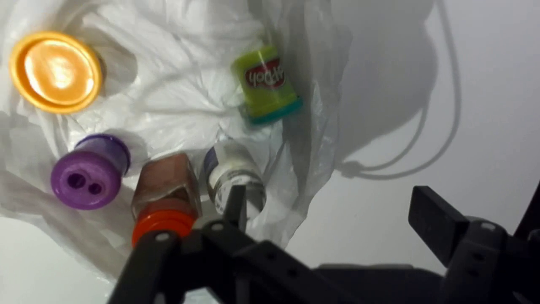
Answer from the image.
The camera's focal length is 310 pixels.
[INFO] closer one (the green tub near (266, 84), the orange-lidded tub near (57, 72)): The orange-lidded tub.
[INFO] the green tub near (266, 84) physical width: 3.8cm.
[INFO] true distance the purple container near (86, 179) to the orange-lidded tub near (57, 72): 7.4cm.
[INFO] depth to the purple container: 22.1cm.
